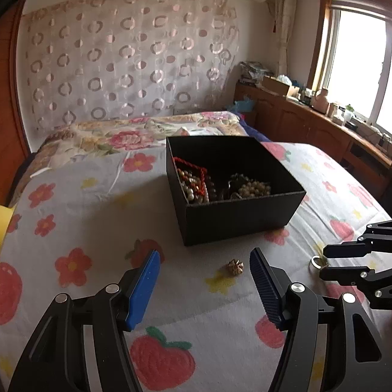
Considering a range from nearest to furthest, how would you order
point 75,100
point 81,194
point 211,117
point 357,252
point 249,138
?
1. point 357,252
2. point 81,194
3. point 249,138
4. point 211,117
5. point 75,100

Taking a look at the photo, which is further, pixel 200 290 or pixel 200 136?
pixel 200 136

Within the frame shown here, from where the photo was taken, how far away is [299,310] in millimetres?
53

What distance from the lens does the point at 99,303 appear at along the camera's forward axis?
0.196ft

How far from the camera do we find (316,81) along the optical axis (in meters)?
1.38

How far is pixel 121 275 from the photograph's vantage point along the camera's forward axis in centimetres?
14.6

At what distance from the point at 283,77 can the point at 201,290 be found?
1.96m

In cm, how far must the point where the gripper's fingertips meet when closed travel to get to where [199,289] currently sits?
4.2

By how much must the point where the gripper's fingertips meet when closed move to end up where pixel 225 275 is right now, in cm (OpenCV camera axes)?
(2.0, 3.0, 2.8)

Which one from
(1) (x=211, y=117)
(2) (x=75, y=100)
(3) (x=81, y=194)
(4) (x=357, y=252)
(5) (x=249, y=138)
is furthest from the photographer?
(2) (x=75, y=100)

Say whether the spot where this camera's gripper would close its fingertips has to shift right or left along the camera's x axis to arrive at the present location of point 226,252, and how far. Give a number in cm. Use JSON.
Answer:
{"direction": "right", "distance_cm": 2.3}

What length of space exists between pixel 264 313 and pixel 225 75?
2.26 m

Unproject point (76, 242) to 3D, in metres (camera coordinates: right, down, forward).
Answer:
(-0.129, 0.048, 0.164)

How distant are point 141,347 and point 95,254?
98 millimetres

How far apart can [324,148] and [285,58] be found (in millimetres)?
1238

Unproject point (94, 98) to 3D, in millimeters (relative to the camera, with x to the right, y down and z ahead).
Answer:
(-1037, -990, 1485)

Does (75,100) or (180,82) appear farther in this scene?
(180,82)

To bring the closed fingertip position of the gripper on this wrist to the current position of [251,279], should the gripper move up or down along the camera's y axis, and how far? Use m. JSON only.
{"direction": "down", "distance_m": 0.036}

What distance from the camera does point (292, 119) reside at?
1386 millimetres

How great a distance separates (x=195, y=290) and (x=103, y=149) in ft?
2.95

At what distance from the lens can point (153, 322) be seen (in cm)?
11.8

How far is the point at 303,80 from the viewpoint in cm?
146.4

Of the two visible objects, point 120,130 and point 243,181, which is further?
point 120,130

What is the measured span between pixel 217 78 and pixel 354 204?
2048 mm

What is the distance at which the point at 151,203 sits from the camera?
0.22m

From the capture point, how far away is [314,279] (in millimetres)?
151

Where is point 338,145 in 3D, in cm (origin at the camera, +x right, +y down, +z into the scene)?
(103.5, -39.0, 102.3)
